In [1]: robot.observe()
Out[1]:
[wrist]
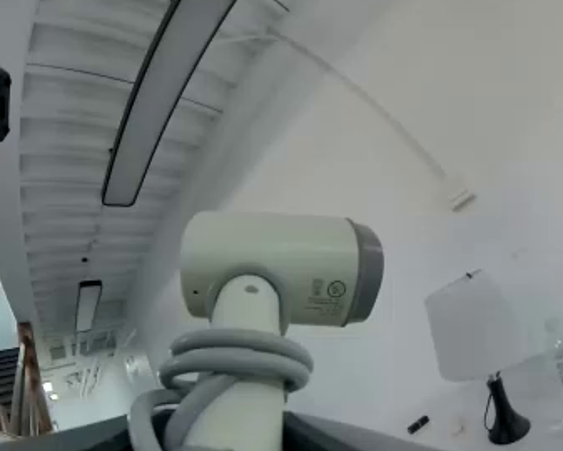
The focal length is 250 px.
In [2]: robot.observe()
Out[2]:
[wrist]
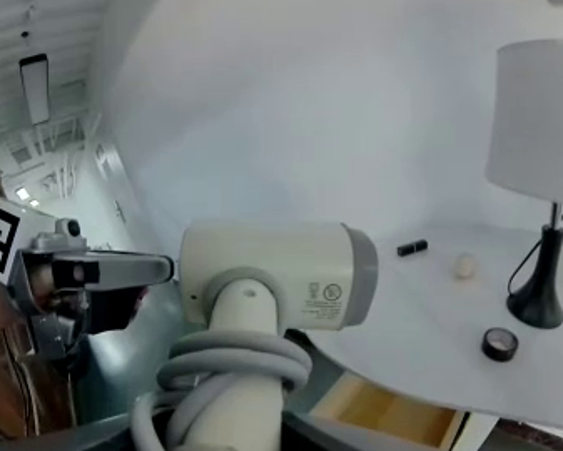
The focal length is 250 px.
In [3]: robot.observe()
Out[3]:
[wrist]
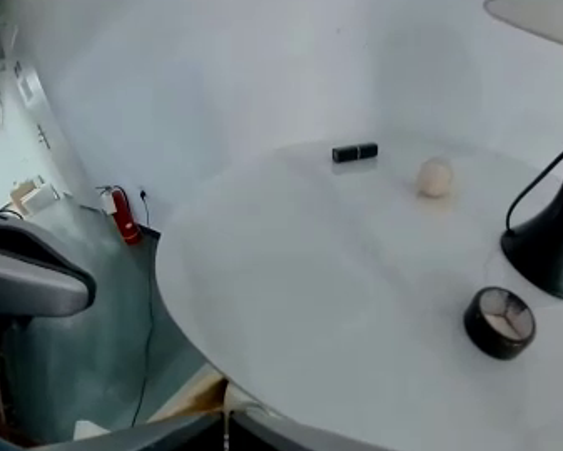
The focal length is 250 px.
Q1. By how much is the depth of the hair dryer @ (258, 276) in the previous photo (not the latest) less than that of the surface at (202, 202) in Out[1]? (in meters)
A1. 1.67 m

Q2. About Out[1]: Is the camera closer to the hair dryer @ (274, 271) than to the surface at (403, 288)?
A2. Yes

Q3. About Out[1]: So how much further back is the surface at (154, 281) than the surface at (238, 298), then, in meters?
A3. 2.24 m

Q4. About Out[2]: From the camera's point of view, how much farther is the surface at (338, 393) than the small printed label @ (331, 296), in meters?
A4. 0.26 m

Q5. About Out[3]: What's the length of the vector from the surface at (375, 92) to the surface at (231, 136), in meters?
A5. 0.49 m

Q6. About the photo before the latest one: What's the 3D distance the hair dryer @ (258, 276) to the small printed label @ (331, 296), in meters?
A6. 0.05 m

